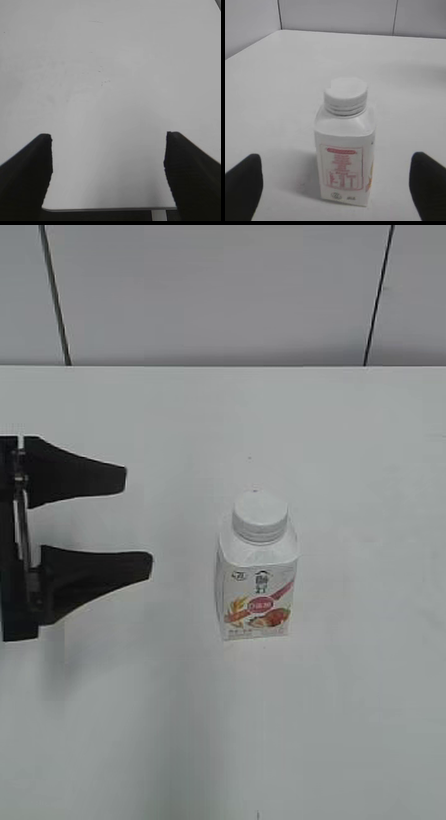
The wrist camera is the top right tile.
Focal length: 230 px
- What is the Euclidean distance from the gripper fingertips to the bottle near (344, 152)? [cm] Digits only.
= 5.4
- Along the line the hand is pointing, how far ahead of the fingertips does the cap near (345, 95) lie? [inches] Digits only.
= 2.2
